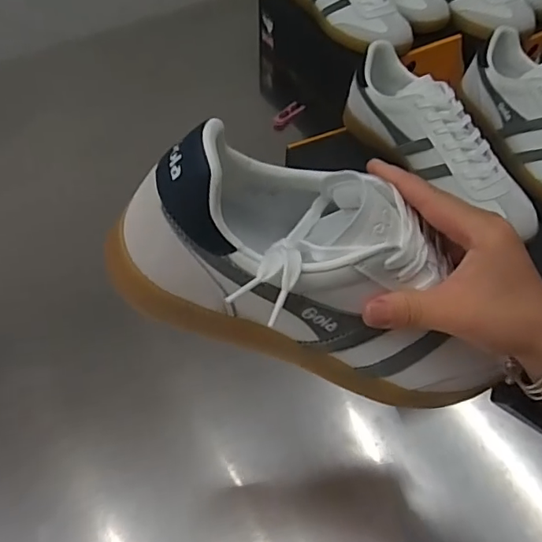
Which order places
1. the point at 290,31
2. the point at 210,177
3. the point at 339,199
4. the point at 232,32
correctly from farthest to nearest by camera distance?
the point at 232,32 > the point at 290,31 > the point at 339,199 > the point at 210,177

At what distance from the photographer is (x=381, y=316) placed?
10.78 inches

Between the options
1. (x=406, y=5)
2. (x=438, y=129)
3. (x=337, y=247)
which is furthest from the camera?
(x=406, y=5)

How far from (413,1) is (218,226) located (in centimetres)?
73.8

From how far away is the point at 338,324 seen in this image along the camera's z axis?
28.4cm

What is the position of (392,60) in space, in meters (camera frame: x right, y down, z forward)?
(0.147, -0.254, 0.626)

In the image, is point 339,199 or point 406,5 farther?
point 406,5

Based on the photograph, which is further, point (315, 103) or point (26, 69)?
point (26, 69)

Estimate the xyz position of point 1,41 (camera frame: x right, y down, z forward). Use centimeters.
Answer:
(-115.4, -98.4, 218.6)

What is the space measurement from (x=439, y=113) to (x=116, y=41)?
43.03 inches

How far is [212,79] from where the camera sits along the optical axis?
1488 mm

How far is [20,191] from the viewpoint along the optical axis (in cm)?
76.8

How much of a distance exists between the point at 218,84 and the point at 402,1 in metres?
0.789

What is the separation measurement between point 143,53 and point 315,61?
28.39 inches

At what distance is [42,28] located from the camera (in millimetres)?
2206

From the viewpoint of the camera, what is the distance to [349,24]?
2.624 feet

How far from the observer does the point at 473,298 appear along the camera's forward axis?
0.273 m

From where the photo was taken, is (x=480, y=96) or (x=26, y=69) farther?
(x=26, y=69)

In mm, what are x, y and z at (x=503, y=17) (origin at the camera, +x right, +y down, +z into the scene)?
(360, -392, 803)

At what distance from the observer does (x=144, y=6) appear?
2.197m

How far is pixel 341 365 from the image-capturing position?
1.023 feet

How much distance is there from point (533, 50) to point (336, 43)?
0.317 metres

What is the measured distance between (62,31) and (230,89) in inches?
46.45
